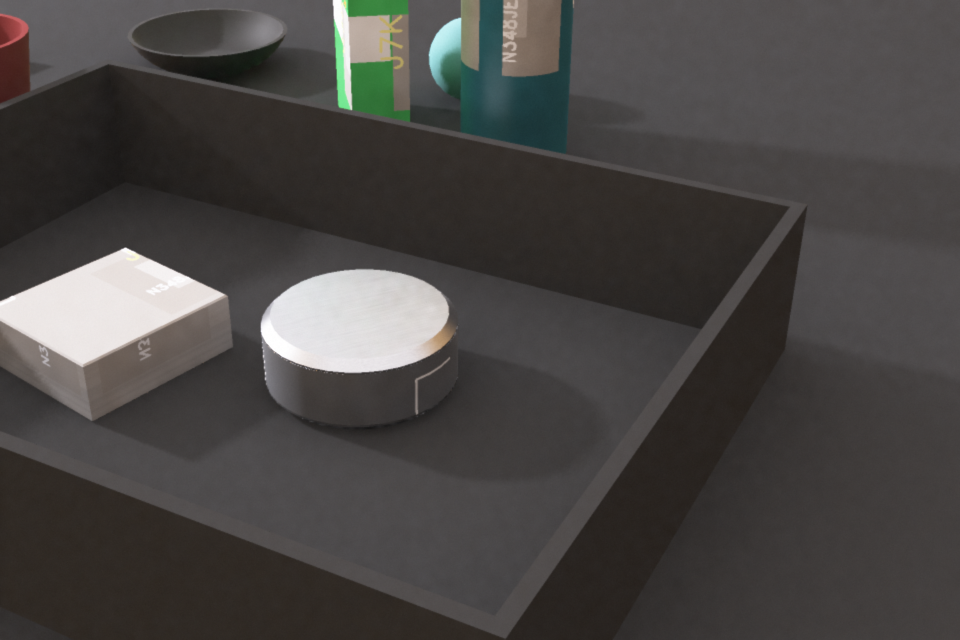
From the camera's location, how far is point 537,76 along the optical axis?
73.0 cm

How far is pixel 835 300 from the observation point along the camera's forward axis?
63.4cm

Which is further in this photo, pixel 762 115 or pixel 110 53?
pixel 110 53

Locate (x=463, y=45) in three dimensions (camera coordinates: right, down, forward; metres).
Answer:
(-0.010, -0.162, 0.742)

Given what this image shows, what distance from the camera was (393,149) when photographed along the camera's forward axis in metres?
0.639

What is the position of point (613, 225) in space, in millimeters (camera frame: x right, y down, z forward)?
(64, -45, 599)

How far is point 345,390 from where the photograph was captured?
0.513m

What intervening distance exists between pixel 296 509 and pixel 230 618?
0.347 feet

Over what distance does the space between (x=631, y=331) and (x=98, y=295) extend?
0.809 ft

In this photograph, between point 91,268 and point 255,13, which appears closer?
point 91,268

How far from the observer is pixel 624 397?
21.68 inches

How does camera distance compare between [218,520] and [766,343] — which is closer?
[218,520]

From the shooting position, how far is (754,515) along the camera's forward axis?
48.6 cm

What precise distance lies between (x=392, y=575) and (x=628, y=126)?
0.462 metres

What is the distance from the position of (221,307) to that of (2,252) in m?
0.167

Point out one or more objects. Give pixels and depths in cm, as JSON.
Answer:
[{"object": "box", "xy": [111, 331], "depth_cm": 53.9}, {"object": "bowl", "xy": [208, 40], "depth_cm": 95.5}]

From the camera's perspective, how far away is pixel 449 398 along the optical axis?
548 mm

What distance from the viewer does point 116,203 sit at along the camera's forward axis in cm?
71.6
